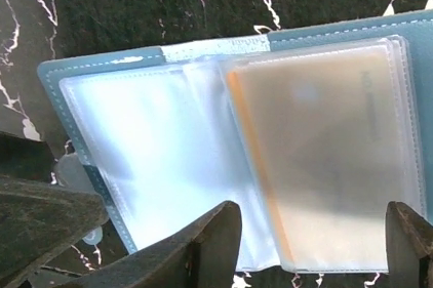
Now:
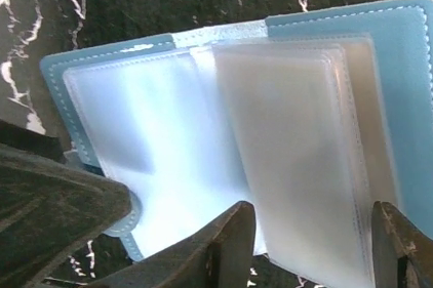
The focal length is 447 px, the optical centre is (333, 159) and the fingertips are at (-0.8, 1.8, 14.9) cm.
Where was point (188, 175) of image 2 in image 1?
[182, 181]
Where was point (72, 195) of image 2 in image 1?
[36, 209]
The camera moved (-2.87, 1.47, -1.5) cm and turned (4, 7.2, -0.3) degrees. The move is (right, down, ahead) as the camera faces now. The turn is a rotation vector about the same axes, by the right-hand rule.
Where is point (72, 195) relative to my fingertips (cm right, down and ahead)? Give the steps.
In image 1: (36, 209)
Lens distortion: small
With the camera's turn undone = (36, 209) rotated by (-4, -7.2, 0.3) degrees = (-57, 246)
Shift in x = -57 - 72 = -129 px
Pixels from centre = -57 - 333 = -390 px
Depth = (focal length * move right - pixels from centre * move ahead) / shift = (447 * (-2.87) - (-390) * (-1.5)) / (-129) = (-1282.89 - 585) / (-129) = -1867.89 / (-129) = 14.5 cm
Right of the camera = (x - centre x) * depth / focal length = (72 - 333) * 14.5 / 447 = -8.5 cm
Down from the camera = (y - centre y) * depth / focal length = (195 - 159) * 14.5 / 447 = 1.2 cm
Offset = (right, down, depth) - fingertips = (-8.5, 1.2, 14.5) - (-0.8, 1.8, 14.9) = (-7.7, -0.6, -0.4) cm
If I closed now, would that point be between the fingertips? no
